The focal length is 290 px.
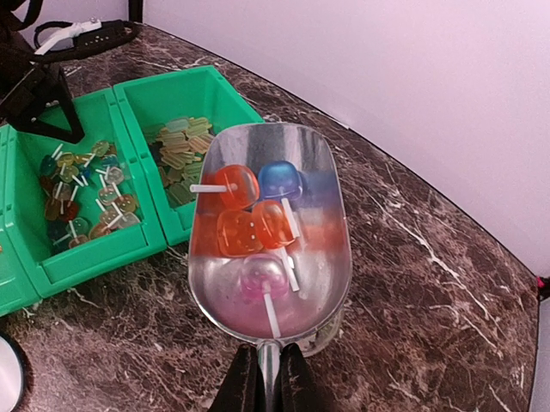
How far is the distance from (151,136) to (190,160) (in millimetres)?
60

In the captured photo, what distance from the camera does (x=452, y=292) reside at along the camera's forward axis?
344 millimetres

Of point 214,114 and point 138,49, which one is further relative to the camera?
point 138,49

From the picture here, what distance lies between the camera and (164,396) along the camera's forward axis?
8.26 inches

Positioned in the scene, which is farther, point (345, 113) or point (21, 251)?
point (345, 113)

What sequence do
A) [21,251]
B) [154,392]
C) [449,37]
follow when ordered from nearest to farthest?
1. [21,251]
2. [154,392]
3. [449,37]

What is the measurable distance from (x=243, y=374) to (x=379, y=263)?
0.313 m

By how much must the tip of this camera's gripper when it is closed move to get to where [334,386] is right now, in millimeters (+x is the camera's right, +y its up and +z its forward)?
(66, -125, 153)

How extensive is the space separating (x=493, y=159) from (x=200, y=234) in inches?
19.95

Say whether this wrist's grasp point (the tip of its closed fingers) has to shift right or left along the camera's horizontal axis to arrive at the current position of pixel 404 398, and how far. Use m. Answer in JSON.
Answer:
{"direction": "right", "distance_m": 0.148}

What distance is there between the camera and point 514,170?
37.5 centimetres

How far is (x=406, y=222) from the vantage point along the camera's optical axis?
39.9 centimetres

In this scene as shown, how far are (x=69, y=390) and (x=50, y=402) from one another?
0.079 feet

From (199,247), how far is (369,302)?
0.271m

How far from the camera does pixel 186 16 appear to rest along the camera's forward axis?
1.879 feet

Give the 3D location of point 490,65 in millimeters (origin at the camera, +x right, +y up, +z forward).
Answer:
(331, 209, 314)

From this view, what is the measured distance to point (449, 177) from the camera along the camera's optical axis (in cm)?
46.4

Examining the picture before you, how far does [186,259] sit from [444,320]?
1.075 ft

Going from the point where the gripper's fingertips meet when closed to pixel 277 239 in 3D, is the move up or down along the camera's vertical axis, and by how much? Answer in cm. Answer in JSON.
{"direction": "up", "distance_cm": 4.0}

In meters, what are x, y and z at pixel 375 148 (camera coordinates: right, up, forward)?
(0.190, 0.103, 0.488)

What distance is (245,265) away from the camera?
9.9 centimetres

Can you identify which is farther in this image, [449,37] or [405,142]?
[405,142]

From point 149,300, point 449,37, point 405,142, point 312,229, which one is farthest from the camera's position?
point 405,142

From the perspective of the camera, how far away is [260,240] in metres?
0.105

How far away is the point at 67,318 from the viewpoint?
0.733ft

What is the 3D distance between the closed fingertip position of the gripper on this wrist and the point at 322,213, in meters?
0.056

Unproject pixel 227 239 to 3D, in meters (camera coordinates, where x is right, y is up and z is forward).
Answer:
(-0.014, -0.012, 0.104)
